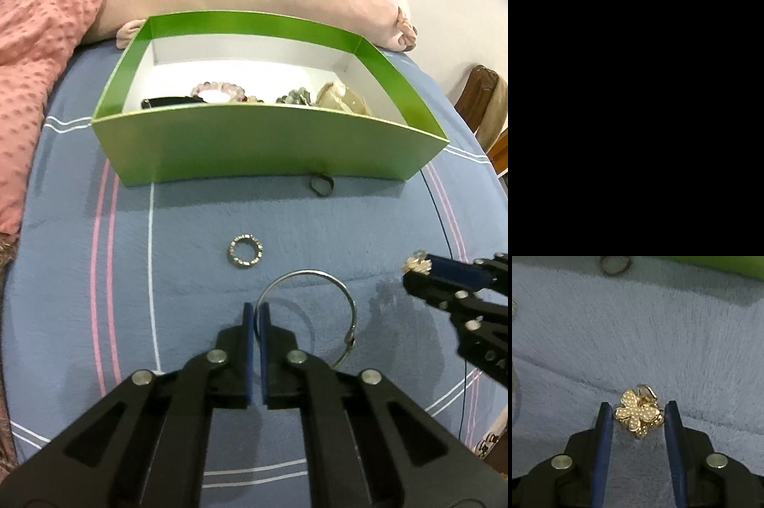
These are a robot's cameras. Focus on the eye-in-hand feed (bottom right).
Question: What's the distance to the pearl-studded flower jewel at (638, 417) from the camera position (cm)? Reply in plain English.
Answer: From where the picture was taken, the pearl-studded flower jewel at (638, 417) is about 11.9 centimetres away.

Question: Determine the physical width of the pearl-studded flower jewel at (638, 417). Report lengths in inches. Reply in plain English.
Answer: Edge to edge, the pearl-studded flower jewel at (638, 417) spans 0.8 inches.

